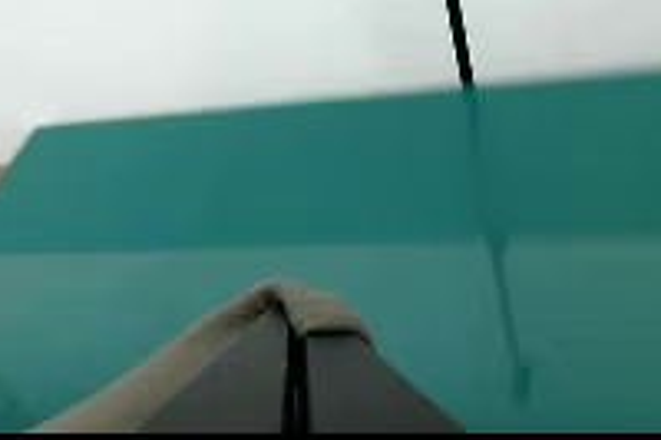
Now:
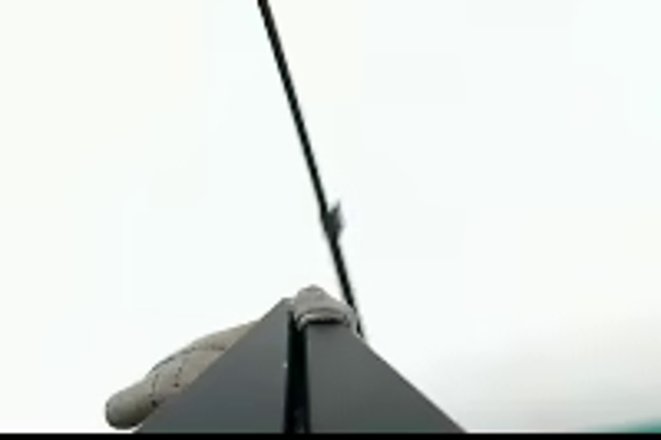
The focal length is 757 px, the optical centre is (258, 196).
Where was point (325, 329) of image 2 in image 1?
on the gripper
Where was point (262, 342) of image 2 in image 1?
on the gripper
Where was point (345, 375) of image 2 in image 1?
on the gripper
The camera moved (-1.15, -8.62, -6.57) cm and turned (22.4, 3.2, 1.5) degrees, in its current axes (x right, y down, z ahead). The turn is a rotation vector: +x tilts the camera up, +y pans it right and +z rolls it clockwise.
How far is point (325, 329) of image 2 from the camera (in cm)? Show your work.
In image 1: it moves with the camera, so can't triangulate
Depth ≈ 17.6 cm
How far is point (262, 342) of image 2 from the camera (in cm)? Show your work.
In image 1: it moves with the camera, so can't triangulate
Depth ≈ 17.0 cm
